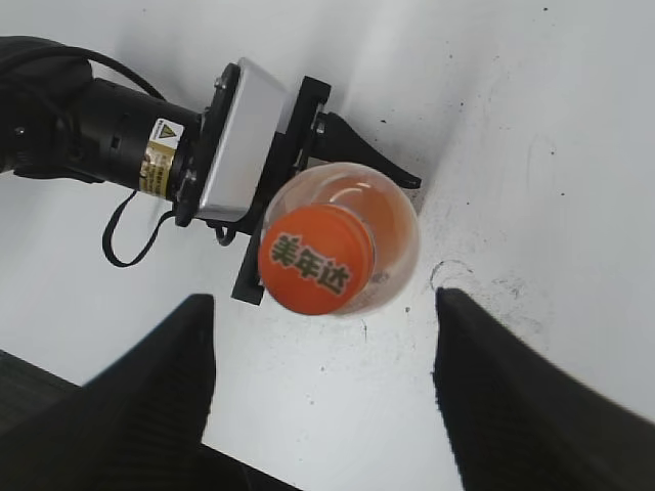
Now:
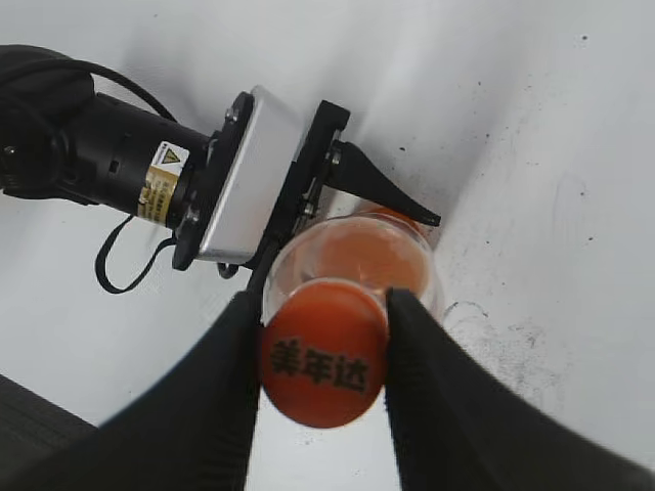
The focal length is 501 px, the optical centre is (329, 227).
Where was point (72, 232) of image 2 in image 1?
[76, 219]
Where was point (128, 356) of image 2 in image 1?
[136, 333]
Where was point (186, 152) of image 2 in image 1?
[181, 127]
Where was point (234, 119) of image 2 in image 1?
[223, 87]
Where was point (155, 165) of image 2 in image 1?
[153, 139]
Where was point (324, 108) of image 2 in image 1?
[307, 84]
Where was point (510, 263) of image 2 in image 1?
[489, 222]
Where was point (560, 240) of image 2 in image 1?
[534, 198]
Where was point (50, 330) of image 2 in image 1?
[60, 314]
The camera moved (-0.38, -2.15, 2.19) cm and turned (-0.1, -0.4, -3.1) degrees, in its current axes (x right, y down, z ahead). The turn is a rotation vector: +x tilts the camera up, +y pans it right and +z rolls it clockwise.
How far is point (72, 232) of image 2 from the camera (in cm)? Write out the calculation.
Same point in image 1: (76, 219)
Lens distortion: small
Without the rotation = (76, 219) rotated by (0.1, 0.4, 3.1) degrees = (81, 205)
Parallax in y = 205 − 232 = -27 px
Pixels from centre = 205 − 227 = -22 px
Depth = (focal length × move down − pixels from centre × move ahead) / parallax = (501 × (-2.15) − (-22) × 2.19) / (-27) = (-1077.15 − (-48.18)) / (-27) = -1028.97 / (-27) = 38.1 cm
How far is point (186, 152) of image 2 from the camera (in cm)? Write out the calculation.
Same point in image 1: (181, 127)
Lens distortion: small
Without the rotation = (181, 127) rotated by (0.1, 0.4, 3.1) degrees = (190, 119)
Parallax in y = 119 − 152 = -33 px
Pixels from centre = 119 − 227 = -108 px
Depth = (focal length × move down − pixels from centre × move ahead) / parallax = (501 × (-2.15) − (-108) × 2.19) / (-33) = (-1077.15 − (-236.52)) / (-33) = -840.63 / (-33) = 25.5 cm
